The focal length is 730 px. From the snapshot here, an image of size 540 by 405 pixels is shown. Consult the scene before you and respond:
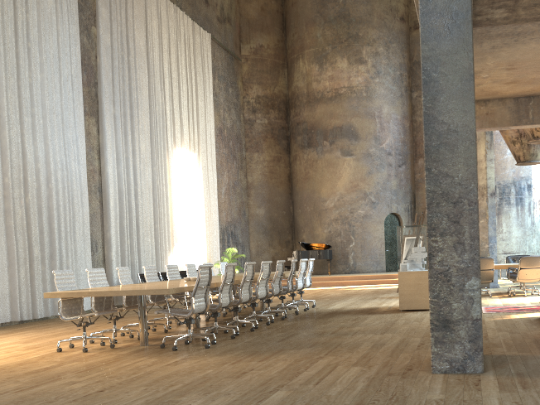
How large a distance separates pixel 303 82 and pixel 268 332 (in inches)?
781

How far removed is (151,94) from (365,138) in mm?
10071

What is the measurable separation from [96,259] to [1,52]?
16.9 ft

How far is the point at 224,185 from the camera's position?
26.5 metres

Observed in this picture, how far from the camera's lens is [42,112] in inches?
606

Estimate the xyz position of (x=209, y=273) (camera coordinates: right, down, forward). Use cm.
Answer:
(-75, 90, 919)

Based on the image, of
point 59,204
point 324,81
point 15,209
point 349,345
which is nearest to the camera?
point 349,345

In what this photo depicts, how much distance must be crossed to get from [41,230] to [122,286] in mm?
5344

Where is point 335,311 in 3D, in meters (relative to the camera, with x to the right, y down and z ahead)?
(1.22, 2.06, 13.57)

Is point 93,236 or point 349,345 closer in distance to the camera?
point 349,345

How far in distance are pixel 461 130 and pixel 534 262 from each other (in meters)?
10.0

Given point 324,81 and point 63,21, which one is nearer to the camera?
point 63,21

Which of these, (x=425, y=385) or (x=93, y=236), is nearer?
(x=425, y=385)

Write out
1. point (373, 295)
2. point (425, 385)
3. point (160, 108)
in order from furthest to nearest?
point (160, 108) > point (373, 295) > point (425, 385)

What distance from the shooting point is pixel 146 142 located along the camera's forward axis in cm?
2000

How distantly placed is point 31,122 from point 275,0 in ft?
57.1

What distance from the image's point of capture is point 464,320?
6087mm

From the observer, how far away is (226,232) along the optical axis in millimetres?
26292

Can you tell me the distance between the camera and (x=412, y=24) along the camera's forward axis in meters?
29.5

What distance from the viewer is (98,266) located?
17329 millimetres

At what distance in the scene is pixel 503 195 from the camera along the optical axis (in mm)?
26220

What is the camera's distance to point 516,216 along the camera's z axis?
26128mm

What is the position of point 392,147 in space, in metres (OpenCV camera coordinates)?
(4.71, -2.09, 28.14)
